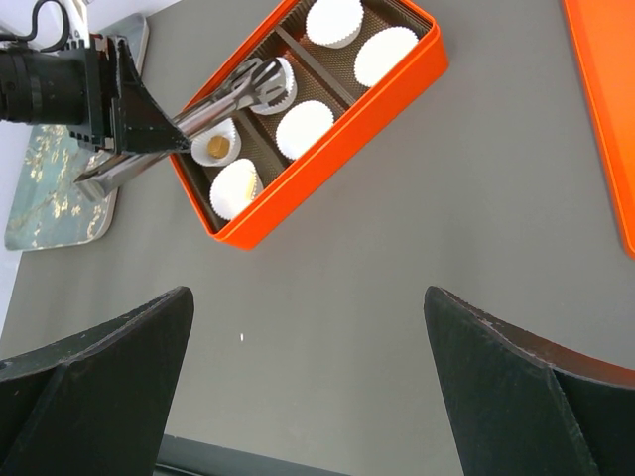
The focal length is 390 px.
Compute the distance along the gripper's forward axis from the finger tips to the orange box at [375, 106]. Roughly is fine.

11 inches

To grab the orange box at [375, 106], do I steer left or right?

Right

